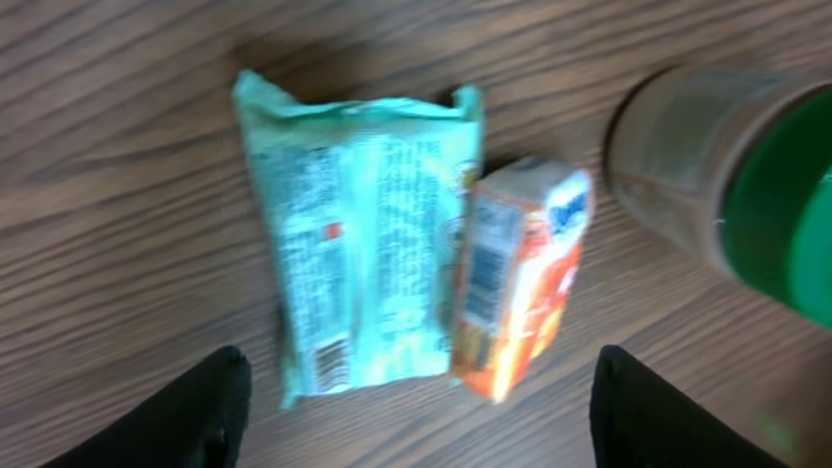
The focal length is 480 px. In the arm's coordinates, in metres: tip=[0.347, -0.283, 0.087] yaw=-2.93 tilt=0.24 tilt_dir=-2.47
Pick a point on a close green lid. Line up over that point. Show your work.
Close green lid: pixel (806, 199)
Spot straight below the gripper: (364, 233)
Gap right in the image: about 0.102 m
Gap up in the image: about 0.026 m
Image right, in the arm's axes = (cos(yaw), sin(yaw)) = (cos(-2.93), sin(-2.93)) = (-0.978, -0.210)
Image up, in the arm's axes = (-sin(yaw), cos(yaw)) = (0.210, -0.978)
Move = gap right * image right + gap up * image up = 0.102 * (-0.978, -0.210) + 0.026 * (0.210, -0.978) = (-0.094, -0.047) m
New position = tip + move = (0.347, -0.283) + (-0.094, -0.047) = (0.253, -0.330) m
Length of the move = sqrt((-0.094)^2 + (-0.047)^2) = 0.105 m
Lined up before the move (within 0.02 m)? 0.105 >= 0.02, so no
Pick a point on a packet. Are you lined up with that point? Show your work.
Packet: pixel (363, 165)
Spot straight below the gripper: (364, 233)
Gap right in the image: about 0.000 m
Gap up in the image: about 0.025 m
Image right, in the arm's axes = (cos(yaw), sin(yaw)) = (cos(-2.93), sin(-2.93)) = (-0.978, -0.210)
Image up, in the arm's axes = (-sin(yaw), cos(yaw)) = (0.210, -0.978)
Move = gap right * image right + gap up * image up = 0.000 * (-0.978, -0.210) + 0.025 * (0.210, -0.978) = (0.005, -0.024) m
New position = tip + move = (0.347, -0.283) + (0.005, -0.024) = (0.352, -0.307) m
Length of the move = sqrt(0.005^2 + (-0.024)^2) = 0.025 m
Lined up (within 0.02 m)? 0.025 >= 0.02, so no
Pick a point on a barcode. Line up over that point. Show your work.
Barcode: pixel (330, 355)
Spot straight below the gripper: (364, 233)
Gap right in the image: about -0.014 m
Gap up in the image: about -0.049 m
Image right, in the arm's axes = (cos(yaw), sin(yaw)) = (cos(-2.93), sin(-2.93)) = (-0.978, -0.210)
Image up, in the arm's axes = (-sin(yaw), cos(yaw)) = (0.210, -0.978)
Move = gap right * image right + gap up * image up = -0.014 * (-0.978, -0.210) + (-0.049) * (0.210, -0.978) = (0.003, 0.051) m
New position = tip + move = (0.347, -0.283) + (0.003, 0.051) = (0.350, -0.232) m
Length of the move = sqrt(0.003^2 + 0.051^2) = 0.051 m
Lined up before the move (within 0.02 m)? 0.051 >= 0.02, so no
